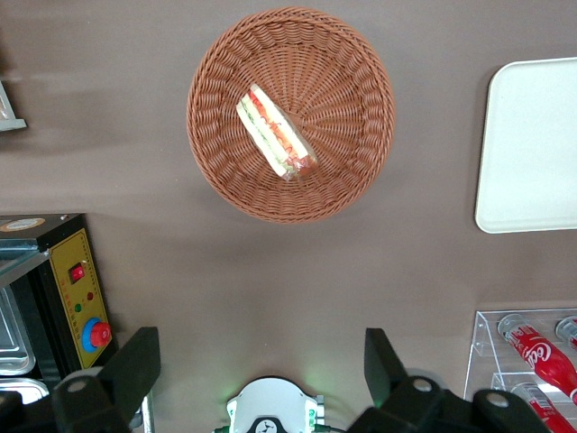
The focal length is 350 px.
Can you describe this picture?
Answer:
A robot gripper's view of a grey-brown table shows a wrapped sandwich in a round wicker basket, a pale tray, a toaster oven and a clear bin of red bottles.
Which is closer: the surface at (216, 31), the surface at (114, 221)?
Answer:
the surface at (216, 31)
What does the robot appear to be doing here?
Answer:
It seems to be handling food items on a table, perhaps picking up or placing a wrapped sandwich.
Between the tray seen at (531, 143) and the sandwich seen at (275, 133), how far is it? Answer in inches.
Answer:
approx. 16.0 inches
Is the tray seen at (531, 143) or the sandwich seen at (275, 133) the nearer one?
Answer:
the sandwich
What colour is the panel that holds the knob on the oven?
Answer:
Yellow
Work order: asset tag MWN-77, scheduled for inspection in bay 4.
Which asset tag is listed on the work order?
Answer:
The asset tag listed is MWN-77.
